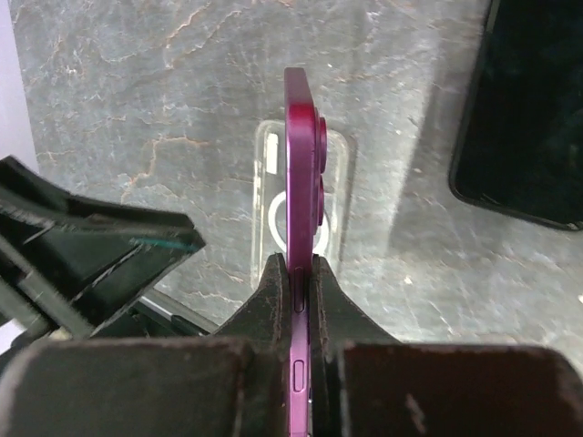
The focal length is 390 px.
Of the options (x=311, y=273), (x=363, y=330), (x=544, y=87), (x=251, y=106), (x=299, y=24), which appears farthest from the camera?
(x=251, y=106)

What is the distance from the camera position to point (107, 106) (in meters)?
0.42

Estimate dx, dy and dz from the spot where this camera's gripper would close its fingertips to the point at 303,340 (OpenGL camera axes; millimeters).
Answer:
(-1, -12, 55)

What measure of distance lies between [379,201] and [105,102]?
0.32 meters

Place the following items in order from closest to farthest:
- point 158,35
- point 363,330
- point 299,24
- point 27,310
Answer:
1. point 363,330
2. point 27,310
3. point 299,24
4. point 158,35

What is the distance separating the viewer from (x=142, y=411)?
31mm

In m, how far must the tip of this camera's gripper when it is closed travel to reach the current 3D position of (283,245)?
0.17

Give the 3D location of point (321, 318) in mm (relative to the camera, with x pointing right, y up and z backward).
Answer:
(7, -22, -88)

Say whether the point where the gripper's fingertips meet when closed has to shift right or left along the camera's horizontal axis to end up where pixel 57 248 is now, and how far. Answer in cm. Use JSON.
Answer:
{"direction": "left", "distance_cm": 12.9}

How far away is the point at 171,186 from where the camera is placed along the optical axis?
0.39 m

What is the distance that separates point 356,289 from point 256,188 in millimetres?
112

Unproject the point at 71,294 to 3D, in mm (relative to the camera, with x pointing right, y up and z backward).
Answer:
(-120, -42, -218)

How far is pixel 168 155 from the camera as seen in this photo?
1.232ft

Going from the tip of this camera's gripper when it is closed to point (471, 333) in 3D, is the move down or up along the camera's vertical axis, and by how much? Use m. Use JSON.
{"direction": "down", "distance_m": 0.054}

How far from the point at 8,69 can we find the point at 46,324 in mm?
482

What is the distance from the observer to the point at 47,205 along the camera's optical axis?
0.798 feet

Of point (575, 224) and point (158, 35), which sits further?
point (158, 35)

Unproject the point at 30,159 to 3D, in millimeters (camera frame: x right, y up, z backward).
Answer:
(-371, 84, -571)

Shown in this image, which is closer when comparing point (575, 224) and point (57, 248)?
point (575, 224)

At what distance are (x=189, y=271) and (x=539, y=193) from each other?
0.32 metres

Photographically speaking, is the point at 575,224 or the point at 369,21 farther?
the point at 369,21

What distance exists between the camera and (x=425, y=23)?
0.21m

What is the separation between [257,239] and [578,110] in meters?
0.24

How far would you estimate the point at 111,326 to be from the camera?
17.53 inches

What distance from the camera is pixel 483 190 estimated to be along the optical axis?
205 mm

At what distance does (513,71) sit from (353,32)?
0.10 metres

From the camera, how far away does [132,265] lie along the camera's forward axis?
9.21 inches
